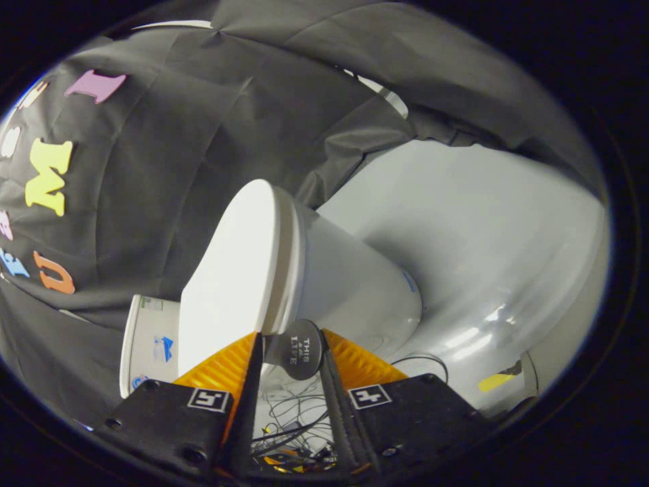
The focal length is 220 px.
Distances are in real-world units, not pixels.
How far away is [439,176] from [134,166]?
1.135 meters

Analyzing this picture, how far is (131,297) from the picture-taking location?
87.6cm

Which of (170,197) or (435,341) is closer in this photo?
(435,341)

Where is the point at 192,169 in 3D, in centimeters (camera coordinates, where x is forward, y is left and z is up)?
(71.4, 52.0, 35.3)

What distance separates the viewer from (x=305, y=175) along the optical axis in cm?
95.9

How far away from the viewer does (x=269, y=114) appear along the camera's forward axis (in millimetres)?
683

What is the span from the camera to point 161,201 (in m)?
0.717

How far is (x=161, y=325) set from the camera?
414 mm

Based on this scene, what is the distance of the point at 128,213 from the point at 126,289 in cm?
58.2

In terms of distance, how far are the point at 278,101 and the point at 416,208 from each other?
2.189 feet

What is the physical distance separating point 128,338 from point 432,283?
787 millimetres

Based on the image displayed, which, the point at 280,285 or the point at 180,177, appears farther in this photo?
the point at 180,177

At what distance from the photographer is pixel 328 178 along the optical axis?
98.0 centimetres

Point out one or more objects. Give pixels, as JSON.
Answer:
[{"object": "grey floor", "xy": [479, 230]}]

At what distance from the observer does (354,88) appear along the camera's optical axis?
67.1 centimetres

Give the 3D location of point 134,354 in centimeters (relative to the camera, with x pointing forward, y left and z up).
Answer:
(28.2, 42.1, -30.1)

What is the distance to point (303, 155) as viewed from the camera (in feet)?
2.888

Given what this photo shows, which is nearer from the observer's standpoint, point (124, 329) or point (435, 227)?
point (435, 227)
